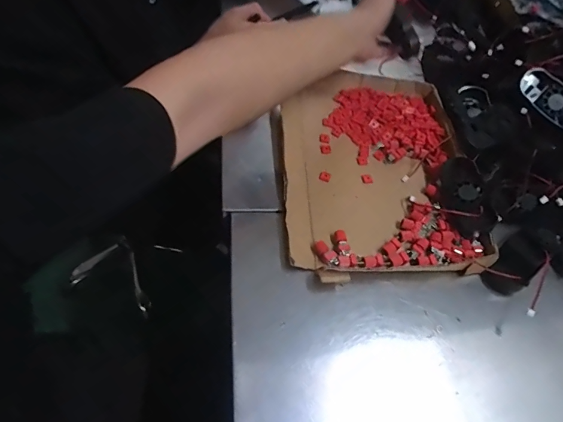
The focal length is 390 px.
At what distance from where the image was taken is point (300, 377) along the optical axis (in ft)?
1.31

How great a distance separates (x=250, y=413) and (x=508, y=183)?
434 millimetres

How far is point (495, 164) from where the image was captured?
0.54 m

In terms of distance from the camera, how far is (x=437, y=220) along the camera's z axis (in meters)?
0.50

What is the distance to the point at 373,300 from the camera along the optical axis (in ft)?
1.47

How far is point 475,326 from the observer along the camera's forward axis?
0.45 meters

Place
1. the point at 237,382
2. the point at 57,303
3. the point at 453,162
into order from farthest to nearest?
the point at 57,303 → the point at 453,162 → the point at 237,382

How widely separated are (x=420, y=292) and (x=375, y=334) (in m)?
0.08

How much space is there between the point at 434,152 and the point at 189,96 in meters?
0.37

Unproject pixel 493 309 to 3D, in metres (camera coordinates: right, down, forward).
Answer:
(0.254, 0.119, 0.462)

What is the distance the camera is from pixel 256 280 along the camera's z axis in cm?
44.2

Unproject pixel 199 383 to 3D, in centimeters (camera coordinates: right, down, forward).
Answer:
(-12.4, 26.3, 59.2)

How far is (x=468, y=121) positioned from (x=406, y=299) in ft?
0.94

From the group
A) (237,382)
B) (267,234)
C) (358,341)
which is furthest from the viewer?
(267,234)

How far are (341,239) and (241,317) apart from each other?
0.15m

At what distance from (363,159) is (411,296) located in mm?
203

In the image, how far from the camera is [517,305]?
466 mm

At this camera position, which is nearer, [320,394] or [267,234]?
[320,394]

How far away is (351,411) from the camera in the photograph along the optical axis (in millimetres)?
387

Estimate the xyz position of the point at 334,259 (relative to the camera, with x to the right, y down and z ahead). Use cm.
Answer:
(6.2, 5.7, 45.1)

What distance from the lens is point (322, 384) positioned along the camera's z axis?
0.40m

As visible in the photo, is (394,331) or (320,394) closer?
(320,394)

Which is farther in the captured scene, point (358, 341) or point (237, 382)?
point (358, 341)
